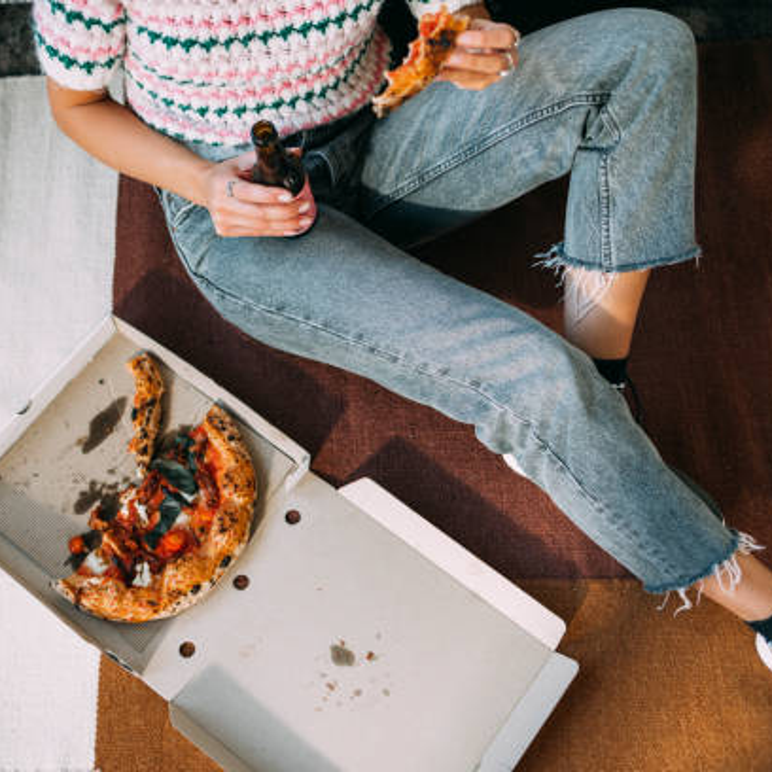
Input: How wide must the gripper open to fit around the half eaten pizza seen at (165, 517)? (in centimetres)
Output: My estimate is 16.0cm.
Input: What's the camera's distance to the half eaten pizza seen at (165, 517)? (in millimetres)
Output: Approximately 1233mm.
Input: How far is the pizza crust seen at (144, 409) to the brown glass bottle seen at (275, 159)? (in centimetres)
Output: roughly 41.1cm
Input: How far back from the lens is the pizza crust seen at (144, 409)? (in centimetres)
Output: Depth: 126.1cm.
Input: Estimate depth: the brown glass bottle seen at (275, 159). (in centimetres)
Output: The camera is 97.7cm from the brown glass bottle seen at (275, 159).
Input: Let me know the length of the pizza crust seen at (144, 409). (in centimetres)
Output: Estimated 15.1cm.
